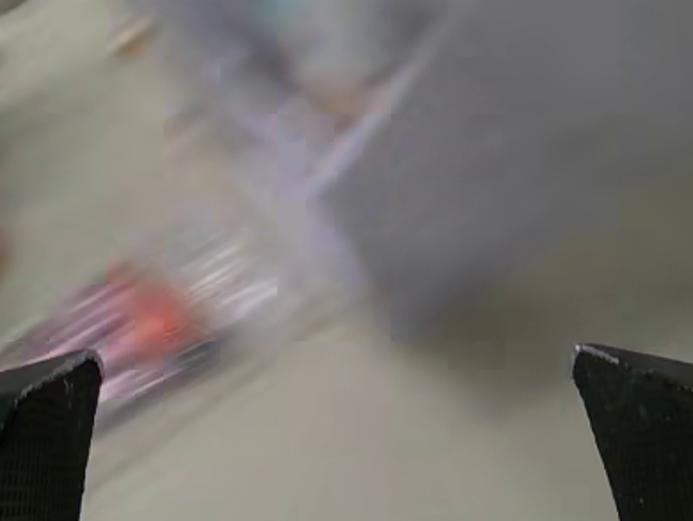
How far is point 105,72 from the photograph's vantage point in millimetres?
387

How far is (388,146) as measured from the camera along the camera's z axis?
0.170 meters

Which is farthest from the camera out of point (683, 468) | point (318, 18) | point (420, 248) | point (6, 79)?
point (6, 79)

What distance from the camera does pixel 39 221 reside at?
0.313m

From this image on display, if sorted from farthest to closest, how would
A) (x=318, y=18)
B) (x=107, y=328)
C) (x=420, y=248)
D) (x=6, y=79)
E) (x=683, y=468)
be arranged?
(x=6, y=79), (x=107, y=328), (x=420, y=248), (x=318, y=18), (x=683, y=468)

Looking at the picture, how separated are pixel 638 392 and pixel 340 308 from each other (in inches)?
5.75

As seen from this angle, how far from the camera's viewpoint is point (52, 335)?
25.9cm

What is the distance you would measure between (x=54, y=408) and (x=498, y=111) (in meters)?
0.138

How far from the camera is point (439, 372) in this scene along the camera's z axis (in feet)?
0.662

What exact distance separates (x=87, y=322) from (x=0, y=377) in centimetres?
18.8

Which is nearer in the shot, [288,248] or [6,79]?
[288,248]

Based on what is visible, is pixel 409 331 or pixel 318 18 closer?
pixel 318 18

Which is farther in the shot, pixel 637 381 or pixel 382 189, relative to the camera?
pixel 382 189

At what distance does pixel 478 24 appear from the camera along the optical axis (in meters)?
0.162

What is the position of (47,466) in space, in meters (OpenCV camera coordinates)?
(-0.033, 0.023, 0.073)

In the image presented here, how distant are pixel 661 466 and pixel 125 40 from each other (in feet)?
1.291

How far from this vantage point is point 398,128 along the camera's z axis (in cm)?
16.8

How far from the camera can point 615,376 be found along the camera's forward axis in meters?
0.094

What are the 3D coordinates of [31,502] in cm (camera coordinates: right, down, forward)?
(-3.2, 2.5, 6.7)

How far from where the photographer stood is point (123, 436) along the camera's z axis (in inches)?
8.58

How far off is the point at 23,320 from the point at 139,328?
0.059 m

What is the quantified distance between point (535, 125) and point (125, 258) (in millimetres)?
166

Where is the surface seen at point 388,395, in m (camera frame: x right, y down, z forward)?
(0.012, 0.039, 0.202)
